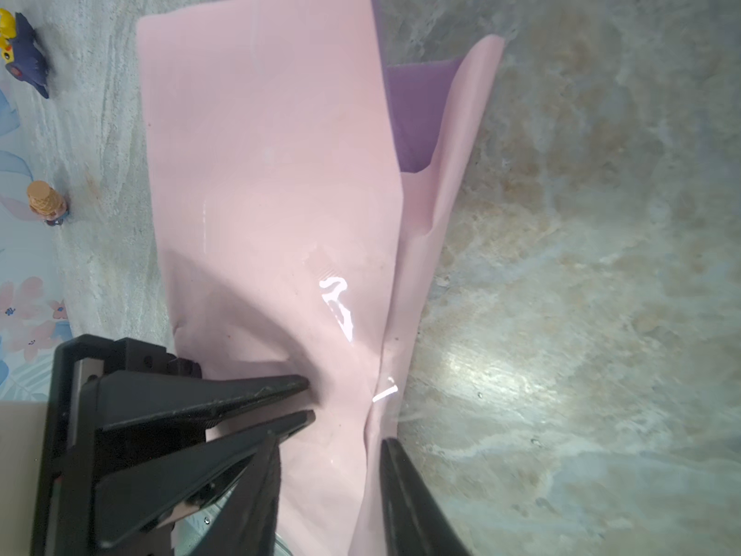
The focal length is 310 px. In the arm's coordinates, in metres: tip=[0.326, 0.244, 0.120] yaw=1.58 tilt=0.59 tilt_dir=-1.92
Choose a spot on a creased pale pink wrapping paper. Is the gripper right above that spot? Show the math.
Creased pale pink wrapping paper: at (299, 236)
Spot straight below the gripper: (388, 388)
Error right in the image ≈ -0.032 m
Error up in the image ≈ 0.056 m
Image right, in the arm's axes = (cos(yaw), sin(yaw)) = (cos(1.58), sin(1.58)) = (-0.009, 1.000)
Image up, in the arm's axes = (-sin(yaw), cos(yaw)) = (-1.000, -0.009)
Move = error right * image right + error up * image up = -0.032 * (-0.009, 1.000) + 0.056 * (-1.000, -0.009) = (-0.056, -0.033) m
Target = tip + move = (0.326, 0.244) + (-0.056, -0.033) = (0.270, 0.211) m
Length of the move = sqrt((-0.056)^2 + (-0.033)^2) = 0.065 m
Lined up (within 0.02 m)? 0.065 >= 0.02, so no
